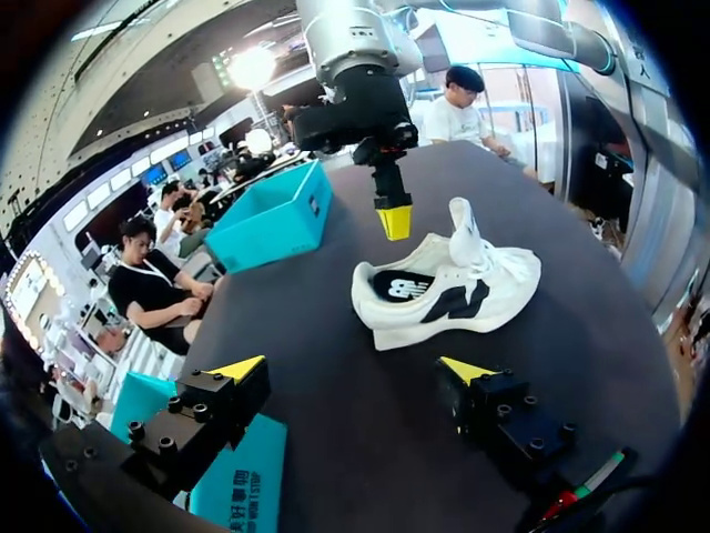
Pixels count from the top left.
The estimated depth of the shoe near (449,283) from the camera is 10 in.
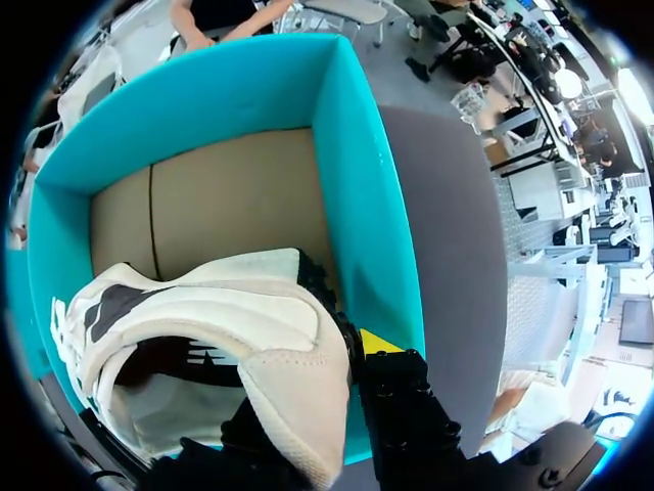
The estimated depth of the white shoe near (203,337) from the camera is 2 in.
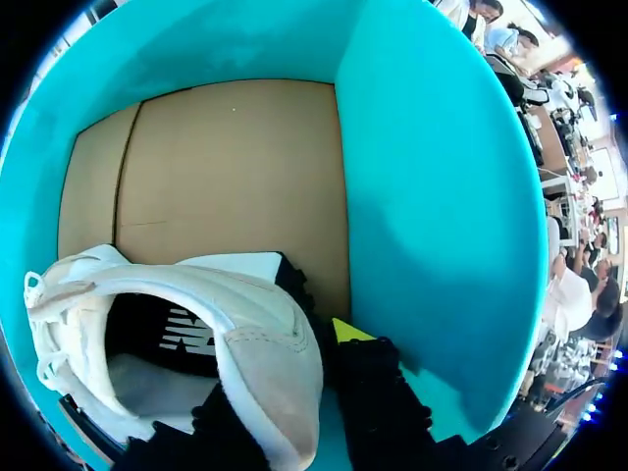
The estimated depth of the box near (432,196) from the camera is 3 in.
